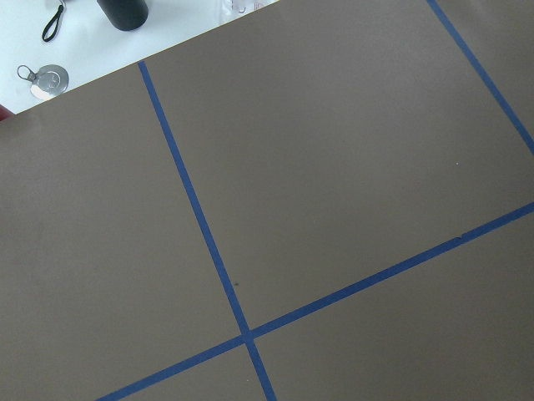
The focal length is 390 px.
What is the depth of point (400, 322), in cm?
43.0
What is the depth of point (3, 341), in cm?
46.5
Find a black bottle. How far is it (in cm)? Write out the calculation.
Location: (127, 14)
Endpoints: (106, 15), (147, 15)
Span in the image = 147 - 106 = 41 px
Real span ≈ 6.9 cm
Depth = focal length × real span / span in the image = 390 × 6.9 / 41 = 65.6 cm
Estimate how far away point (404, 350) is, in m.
0.423
